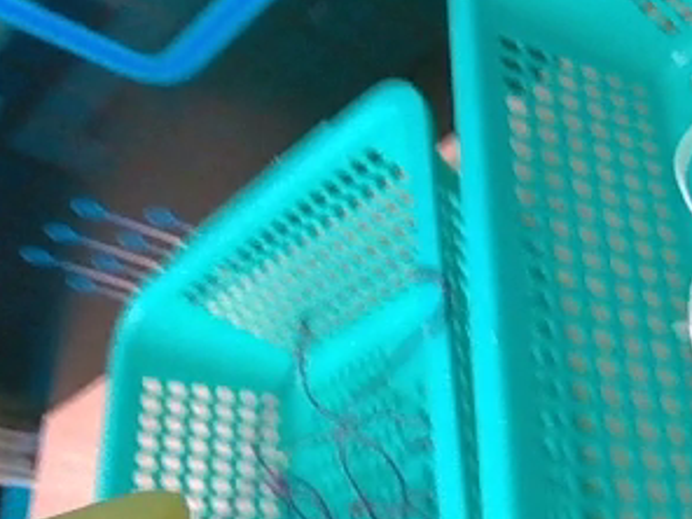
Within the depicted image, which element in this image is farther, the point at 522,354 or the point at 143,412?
the point at 143,412

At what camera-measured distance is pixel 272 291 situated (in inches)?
20.25

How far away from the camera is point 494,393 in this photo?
29.2 centimetres

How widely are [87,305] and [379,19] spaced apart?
0.362 meters

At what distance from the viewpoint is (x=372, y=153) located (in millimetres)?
423

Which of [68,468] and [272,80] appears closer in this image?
[272,80]

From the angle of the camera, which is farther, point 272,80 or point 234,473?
point 234,473

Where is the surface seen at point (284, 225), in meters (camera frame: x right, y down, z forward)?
(-0.030, -0.018, 0.475)

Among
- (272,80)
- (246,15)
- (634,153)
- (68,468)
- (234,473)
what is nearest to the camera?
(634,153)

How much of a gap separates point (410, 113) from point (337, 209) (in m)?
0.092

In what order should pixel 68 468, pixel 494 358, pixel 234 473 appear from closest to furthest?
pixel 494 358 → pixel 234 473 → pixel 68 468

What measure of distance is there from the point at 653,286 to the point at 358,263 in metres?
0.181

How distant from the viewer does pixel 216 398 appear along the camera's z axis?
1.796 feet

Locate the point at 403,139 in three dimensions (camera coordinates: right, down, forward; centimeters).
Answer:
(2.5, -5.3, 40.0)

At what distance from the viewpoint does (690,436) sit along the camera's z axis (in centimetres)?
31.8

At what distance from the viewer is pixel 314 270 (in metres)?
0.497

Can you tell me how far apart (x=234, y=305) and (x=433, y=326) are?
22.3cm

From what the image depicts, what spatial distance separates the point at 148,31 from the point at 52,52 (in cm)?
5.1

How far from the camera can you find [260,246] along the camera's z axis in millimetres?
490

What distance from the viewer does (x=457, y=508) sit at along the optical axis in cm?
28.9

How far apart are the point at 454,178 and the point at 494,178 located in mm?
35

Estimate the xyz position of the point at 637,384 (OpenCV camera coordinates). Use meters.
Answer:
(0.103, 0.045, 0.318)

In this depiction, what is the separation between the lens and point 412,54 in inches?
18.65
